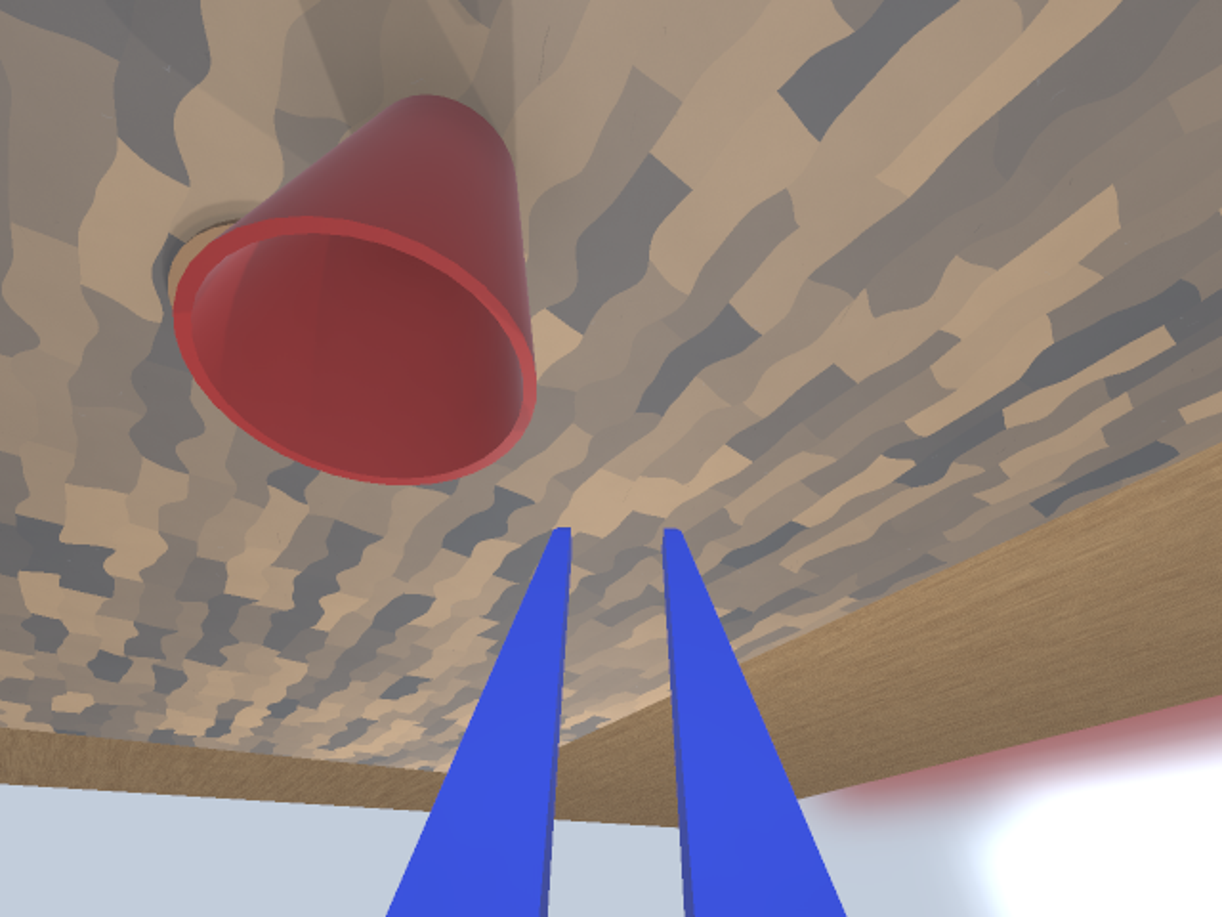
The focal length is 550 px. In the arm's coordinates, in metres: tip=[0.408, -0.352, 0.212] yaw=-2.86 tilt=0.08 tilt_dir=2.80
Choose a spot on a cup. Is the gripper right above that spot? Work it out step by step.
Cup: at (375, 316)
Spot straight below the gripper: (596, 248)
Error right in the picture: about -0.072 m
Error up in the picture: about 0.007 m (measured in the arm's xy plane; from this camera angle, the point appears below the landing spot)
Picture right, in the arm's axes = (cos(yaw), sin(yaw)) = (cos(-2.86), sin(-2.86)) = (-0.961, -0.278)
Picture up, in the arm's axes = (-sin(yaw), cos(yaw)) = (0.278, -0.961)
Move = error right * picture right + error up * picture up = -0.072 * (-0.961, -0.278) + 0.007 * (0.278, -0.961) = (0.071, 0.013) m
Goal = tip + move = (0.408, -0.352) + (0.071, 0.013) = (0.479, -0.339) m
Distance to move = sqrt(0.071^2 + 0.013^2) = 0.072 m
Lined up (within 0.02 m)? 0.072 >= 0.02, so no
